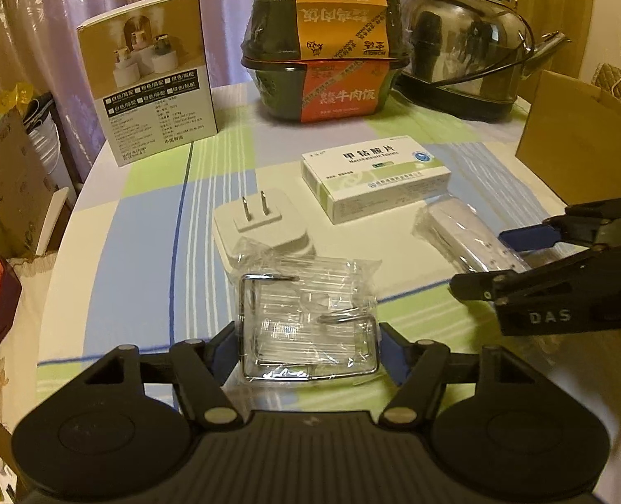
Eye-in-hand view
Please tell me whether the spot at pixel (335, 248) or the spot at pixel (301, 452) is farther from the camera. Reply in plain English.
Answer:
Of the spot at pixel (335, 248) and the spot at pixel (301, 452), the one farther from the camera is the spot at pixel (335, 248).
In this picture, how far from the camera is the spot at pixel (473, 212)? Reply in plain English.
Answer:
Seen from the camera, the spot at pixel (473, 212) lies at a depth of 227 mm.
What's the depth of the spot at pixel (163, 223) in this frame? Reply in plain English.
Answer:
Looking through the camera, the spot at pixel (163, 223) is about 246 mm away.
Let me know the depth of the spot at pixel (349, 256). Reply in plain English.
Answer:
In this image, the depth of the spot at pixel (349, 256) is roughly 221 mm.
Order the spot at pixel (159, 160) and the spot at pixel (361, 40) by distance to the camera: which is closest? Reply in plain English.
Answer:
Of the spot at pixel (159, 160) and the spot at pixel (361, 40), the lower depth value goes to the spot at pixel (361, 40).
For the log: distance between the spot at pixel (361, 40) and the spot at pixel (301, 452)? Reply in plain English.
Answer:
The Euclidean distance from the spot at pixel (361, 40) to the spot at pixel (301, 452) measures 347 mm.
Calculate the distance from the spot at pixel (163, 223) to the spot at pixel (349, 256). Reply in plain English.
Answer:
The spot at pixel (163, 223) and the spot at pixel (349, 256) are 161 mm apart.
